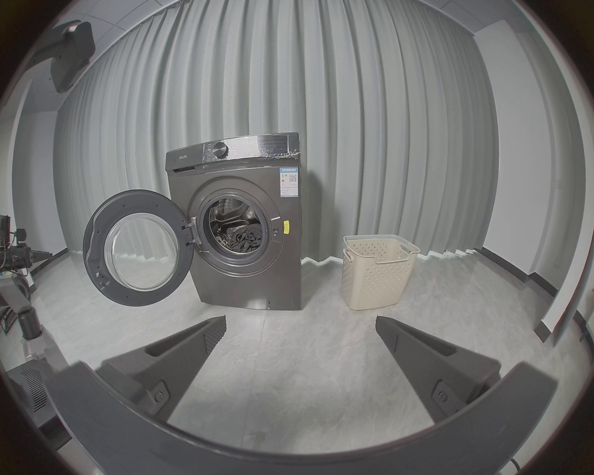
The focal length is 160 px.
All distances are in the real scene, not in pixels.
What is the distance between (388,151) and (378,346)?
122.5 centimetres

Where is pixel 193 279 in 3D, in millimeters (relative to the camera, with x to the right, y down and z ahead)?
(-571, 235, 769)

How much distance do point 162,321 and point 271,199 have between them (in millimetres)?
908

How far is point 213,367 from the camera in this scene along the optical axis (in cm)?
50.1

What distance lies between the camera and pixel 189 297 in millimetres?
886

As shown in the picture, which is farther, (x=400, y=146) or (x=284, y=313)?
(x=400, y=146)

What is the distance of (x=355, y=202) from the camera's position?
1.14 metres

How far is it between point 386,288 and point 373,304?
117 mm

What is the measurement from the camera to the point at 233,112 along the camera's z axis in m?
0.87

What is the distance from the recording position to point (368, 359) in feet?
1.78

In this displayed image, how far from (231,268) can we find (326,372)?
24.13 inches

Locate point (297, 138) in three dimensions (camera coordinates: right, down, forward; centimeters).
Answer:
(-0.4, -35.0, 52.2)

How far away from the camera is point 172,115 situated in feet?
2.78

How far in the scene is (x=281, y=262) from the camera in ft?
2.31

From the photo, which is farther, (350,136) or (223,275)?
(350,136)

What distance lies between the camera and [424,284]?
3.127 feet

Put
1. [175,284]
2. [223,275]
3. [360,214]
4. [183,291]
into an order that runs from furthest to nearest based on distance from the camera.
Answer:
[360,214]
[183,291]
[223,275]
[175,284]

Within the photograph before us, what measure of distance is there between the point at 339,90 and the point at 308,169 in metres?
0.62

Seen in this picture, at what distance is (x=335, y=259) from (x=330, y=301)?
48.2 cm

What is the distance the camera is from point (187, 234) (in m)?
0.62

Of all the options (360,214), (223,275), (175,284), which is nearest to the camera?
(175,284)

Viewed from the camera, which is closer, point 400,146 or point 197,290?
point 197,290

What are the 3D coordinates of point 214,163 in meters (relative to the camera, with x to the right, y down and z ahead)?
(-0.326, -0.285, 0.549)
